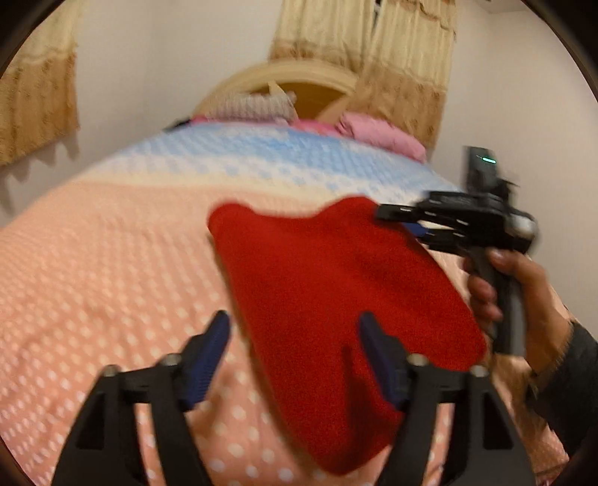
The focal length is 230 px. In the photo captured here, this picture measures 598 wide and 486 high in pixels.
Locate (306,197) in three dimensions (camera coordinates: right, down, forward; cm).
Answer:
(2.8, -11.2, 42.5)

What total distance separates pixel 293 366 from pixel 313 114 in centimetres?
179.3

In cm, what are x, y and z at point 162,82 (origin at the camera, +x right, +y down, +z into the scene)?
(-113.0, -151.2, 131.7)

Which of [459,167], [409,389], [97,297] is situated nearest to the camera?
[409,389]

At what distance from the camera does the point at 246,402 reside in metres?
0.139

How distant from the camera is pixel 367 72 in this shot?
1235 mm

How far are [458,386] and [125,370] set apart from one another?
21.1 cm

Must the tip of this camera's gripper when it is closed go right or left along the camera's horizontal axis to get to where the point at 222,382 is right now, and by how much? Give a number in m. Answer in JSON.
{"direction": "left", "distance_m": 0.051}

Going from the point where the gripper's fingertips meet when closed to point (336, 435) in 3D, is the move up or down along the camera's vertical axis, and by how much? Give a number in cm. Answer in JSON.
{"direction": "down", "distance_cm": 6.6}

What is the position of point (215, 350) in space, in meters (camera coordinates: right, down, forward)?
(-0.034, 0.042, 0.092)

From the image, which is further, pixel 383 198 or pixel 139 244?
pixel 383 198

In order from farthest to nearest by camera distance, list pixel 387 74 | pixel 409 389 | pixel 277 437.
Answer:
pixel 387 74, pixel 277 437, pixel 409 389

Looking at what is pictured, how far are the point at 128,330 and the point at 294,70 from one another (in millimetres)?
1846

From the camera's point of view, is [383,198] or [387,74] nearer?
[383,198]

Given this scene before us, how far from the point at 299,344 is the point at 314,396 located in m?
0.034

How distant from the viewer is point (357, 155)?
87.8 centimetres

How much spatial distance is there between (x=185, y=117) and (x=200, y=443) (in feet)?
6.915

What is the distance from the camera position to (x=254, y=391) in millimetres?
146

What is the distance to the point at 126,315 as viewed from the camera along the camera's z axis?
16.8cm

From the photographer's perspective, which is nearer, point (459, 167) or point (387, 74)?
point (387, 74)

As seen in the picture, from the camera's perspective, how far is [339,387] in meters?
0.116

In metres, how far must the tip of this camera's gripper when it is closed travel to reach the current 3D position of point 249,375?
0.069

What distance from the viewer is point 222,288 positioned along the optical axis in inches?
8.71

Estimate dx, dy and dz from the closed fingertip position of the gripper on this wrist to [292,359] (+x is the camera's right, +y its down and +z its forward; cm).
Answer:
(0.0, 2.9, 0.1)

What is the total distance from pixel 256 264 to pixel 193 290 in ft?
0.259

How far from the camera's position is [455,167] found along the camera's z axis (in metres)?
1.594

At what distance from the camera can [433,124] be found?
140.8 cm
